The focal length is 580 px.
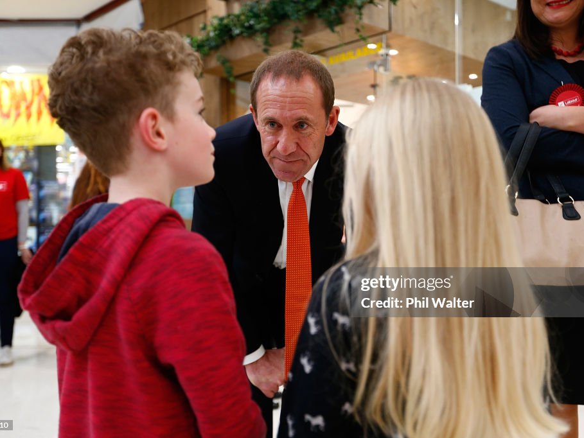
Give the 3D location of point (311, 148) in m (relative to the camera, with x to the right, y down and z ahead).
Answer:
(0.05, -0.20, 1.60)

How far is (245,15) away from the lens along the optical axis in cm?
617

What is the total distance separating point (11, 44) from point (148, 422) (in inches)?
348

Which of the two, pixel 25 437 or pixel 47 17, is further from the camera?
pixel 47 17

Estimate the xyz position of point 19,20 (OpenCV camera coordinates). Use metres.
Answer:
(-3.90, -2.84, 8.22)

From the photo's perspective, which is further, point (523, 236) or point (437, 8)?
point (437, 8)

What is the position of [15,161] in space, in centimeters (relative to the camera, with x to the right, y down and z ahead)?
(-430, -89, 892)

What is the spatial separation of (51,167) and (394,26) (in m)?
5.97

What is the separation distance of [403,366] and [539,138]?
2.93 ft

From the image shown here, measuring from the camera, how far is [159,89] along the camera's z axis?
996mm

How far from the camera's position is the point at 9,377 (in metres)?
3.85

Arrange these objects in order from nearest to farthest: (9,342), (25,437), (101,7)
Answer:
1. (25,437)
2. (9,342)
3. (101,7)

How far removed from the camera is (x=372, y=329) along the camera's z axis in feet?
2.67

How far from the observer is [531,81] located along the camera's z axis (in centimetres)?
157

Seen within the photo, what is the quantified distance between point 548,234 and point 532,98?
1.37 feet

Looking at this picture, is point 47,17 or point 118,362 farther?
point 47,17

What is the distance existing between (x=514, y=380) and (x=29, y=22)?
353 inches

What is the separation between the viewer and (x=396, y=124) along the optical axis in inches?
34.2

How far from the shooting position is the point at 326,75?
1.67m

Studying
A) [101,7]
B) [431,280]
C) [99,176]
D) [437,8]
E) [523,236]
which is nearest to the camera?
[431,280]

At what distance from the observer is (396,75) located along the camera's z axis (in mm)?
5548

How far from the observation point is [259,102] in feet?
5.34

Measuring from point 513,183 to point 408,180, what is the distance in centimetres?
68
